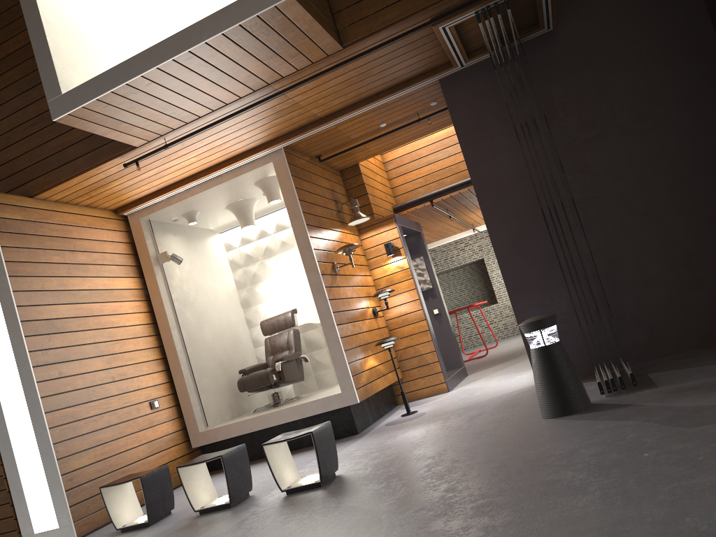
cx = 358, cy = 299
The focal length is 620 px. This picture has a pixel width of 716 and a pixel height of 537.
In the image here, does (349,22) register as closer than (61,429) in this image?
Yes

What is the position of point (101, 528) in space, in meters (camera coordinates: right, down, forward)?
(-2.21, 1.98, 5.34)

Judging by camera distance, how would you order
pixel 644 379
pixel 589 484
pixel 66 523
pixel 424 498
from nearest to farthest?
pixel 589 484 < pixel 424 498 < pixel 644 379 < pixel 66 523

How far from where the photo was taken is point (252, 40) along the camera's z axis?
4229mm

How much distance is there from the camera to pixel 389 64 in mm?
5261

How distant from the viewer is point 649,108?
5332 millimetres

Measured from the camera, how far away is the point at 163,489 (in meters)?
4.97

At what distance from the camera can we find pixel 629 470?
2.70 metres

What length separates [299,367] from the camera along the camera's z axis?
748cm

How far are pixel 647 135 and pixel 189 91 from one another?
383 centimetres

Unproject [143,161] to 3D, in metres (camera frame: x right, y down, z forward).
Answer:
(-1.98, -1.27, 5.73)

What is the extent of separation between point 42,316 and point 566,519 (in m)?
4.79

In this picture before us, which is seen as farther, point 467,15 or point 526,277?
point 526,277

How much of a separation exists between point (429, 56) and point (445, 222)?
19.1 feet

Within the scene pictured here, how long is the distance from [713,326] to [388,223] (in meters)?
3.83

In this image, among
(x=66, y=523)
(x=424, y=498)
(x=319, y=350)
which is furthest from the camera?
(x=319, y=350)

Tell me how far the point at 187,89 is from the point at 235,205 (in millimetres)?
2807

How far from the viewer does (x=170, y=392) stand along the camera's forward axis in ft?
22.2

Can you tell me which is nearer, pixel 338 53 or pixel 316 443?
pixel 316 443

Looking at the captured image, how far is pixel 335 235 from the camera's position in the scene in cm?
704

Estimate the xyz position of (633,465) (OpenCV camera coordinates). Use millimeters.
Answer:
(1223, 737, 2754)

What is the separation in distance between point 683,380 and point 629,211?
179 centimetres

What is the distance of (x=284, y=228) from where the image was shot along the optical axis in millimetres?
8170
